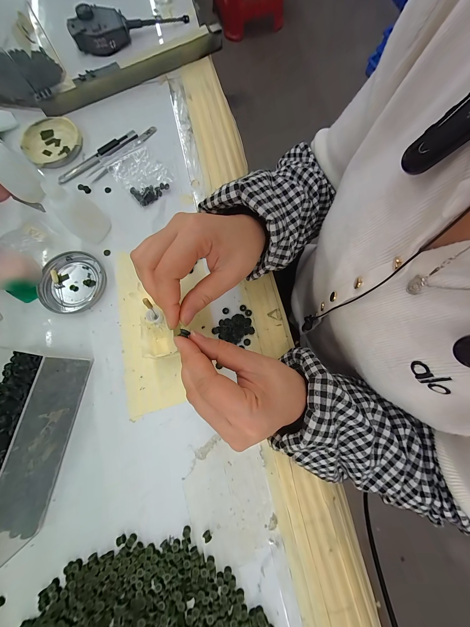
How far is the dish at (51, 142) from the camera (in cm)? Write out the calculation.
Opposite edges: (20, 142), (82, 142)
Real span across the line of sight ≈ 9.1 cm
Span in the image = 82 - 20 = 62 px
Focal length ≈ 220 px
Depth = focal length * real span / span in the image = 220 * 9.1 / 62 = 32.3 cm
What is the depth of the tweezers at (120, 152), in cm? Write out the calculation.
Opposite edges: (91, 181), (155, 127)
Real span across the line of sight ≈ 12.1 cm
Span in the image = sqrt((155 - 91)^2 + (181 - 127)^2) = 84 px
Depth = focal length * real span / span in the image = 220 * 12.1 / 84 = 31.7 cm
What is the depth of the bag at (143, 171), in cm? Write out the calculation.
Opposite edges: (121, 152), (160, 197)
Real span across the line of sight ≈ 8.2 cm
Span in the image = sqrt((160 - 121)^2 + (197 - 152)^2) = 60 px
Depth = focal length * real span / span in the image = 220 * 8.2 / 60 = 30.1 cm
